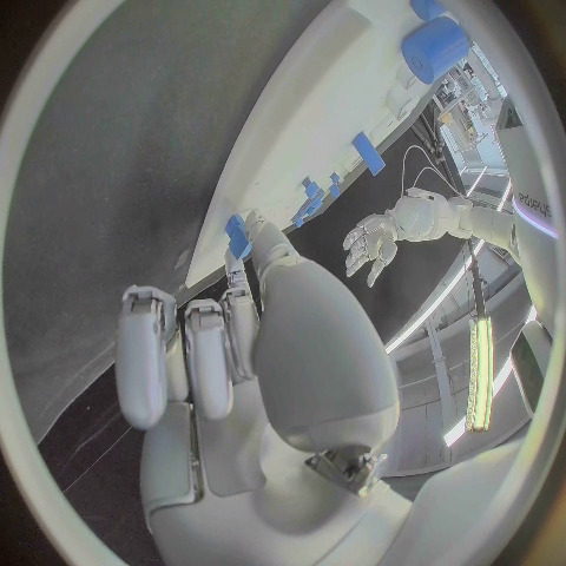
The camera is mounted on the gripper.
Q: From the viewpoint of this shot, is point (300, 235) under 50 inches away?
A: yes
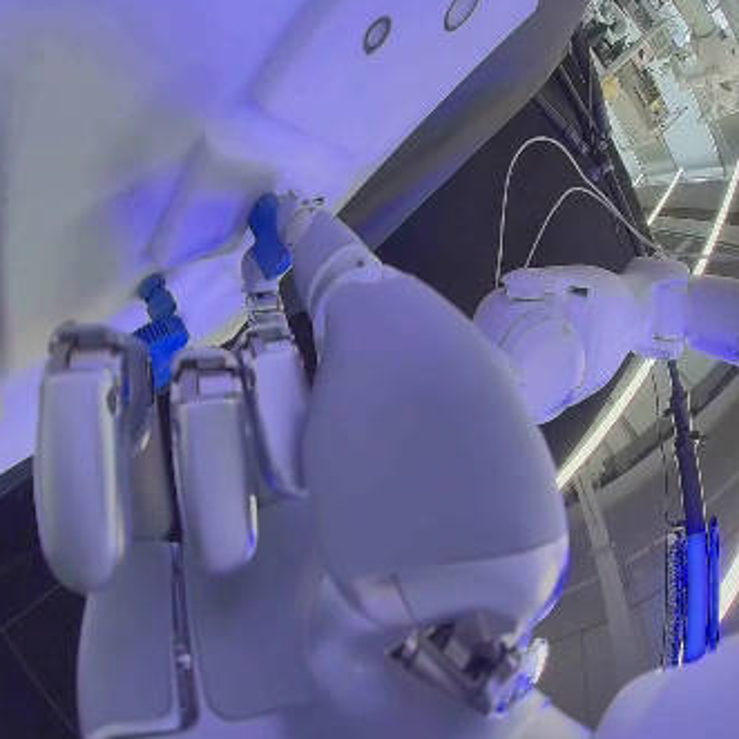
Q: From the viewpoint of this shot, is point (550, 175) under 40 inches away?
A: yes
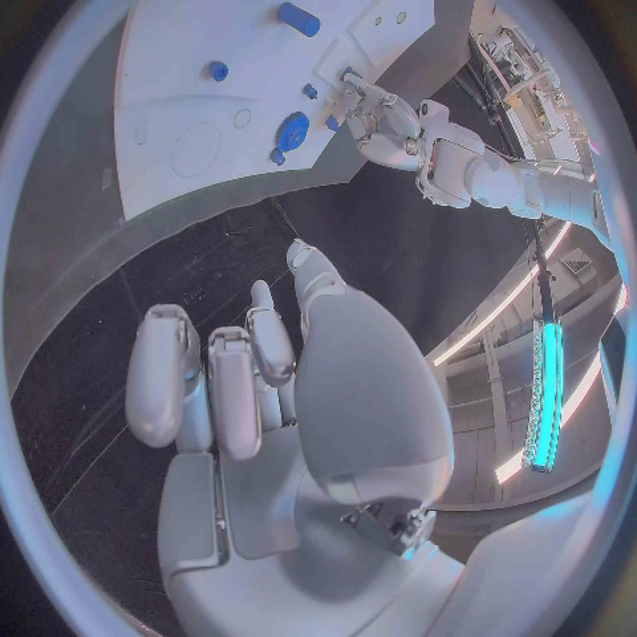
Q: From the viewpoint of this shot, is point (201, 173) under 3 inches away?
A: no
